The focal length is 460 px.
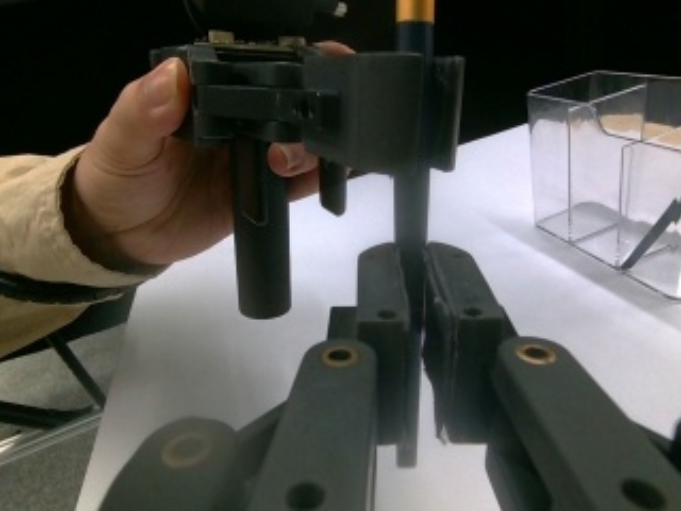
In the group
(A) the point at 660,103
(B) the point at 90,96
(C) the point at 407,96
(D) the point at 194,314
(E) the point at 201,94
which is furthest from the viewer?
(B) the point at 90,96

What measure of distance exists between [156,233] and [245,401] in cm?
10.3

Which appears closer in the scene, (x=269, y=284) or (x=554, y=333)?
(x=269, y=284)

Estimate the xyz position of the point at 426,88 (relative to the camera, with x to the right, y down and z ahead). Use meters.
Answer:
(0.018, -0.034, 0.093)

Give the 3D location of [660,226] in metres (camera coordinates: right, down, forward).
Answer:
(0.166, -0.015, 0.228)

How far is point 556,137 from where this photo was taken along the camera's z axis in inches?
11.07

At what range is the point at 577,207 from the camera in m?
0.28

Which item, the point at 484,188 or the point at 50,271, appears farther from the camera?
the point at 484,188

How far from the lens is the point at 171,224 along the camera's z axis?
22.0 centimetres

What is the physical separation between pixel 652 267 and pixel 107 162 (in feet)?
0.88

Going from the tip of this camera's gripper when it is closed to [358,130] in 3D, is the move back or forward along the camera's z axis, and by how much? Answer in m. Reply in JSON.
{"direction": "back", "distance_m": 0.019}

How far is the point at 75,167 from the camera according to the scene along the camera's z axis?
205mm

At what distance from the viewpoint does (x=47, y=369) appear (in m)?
1.71

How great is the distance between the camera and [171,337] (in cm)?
33.3

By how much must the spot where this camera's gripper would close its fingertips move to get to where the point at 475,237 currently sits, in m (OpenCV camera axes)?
(0.087, -0.020, 0.235)

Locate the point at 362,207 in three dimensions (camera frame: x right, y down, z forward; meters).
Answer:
(0.023, -0.047, 0.450)

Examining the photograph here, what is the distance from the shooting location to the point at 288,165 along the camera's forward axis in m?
0.17

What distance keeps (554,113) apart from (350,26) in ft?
2.47

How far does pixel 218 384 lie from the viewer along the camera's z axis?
0.28m

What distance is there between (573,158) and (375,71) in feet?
0.75

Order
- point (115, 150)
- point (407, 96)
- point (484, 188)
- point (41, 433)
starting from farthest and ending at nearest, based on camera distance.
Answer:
point (41, 433) > point (484, 188) > point (115, 150) > point (407, 96)

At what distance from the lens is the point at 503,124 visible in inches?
40.17

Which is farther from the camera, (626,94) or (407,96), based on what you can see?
(626,94)

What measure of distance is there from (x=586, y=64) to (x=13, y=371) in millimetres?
2082

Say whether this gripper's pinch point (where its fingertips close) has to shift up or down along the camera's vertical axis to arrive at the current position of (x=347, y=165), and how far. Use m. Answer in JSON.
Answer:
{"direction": "up", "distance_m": 0.026}

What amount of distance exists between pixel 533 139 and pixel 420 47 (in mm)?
245

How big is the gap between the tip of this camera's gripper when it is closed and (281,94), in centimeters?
5.6
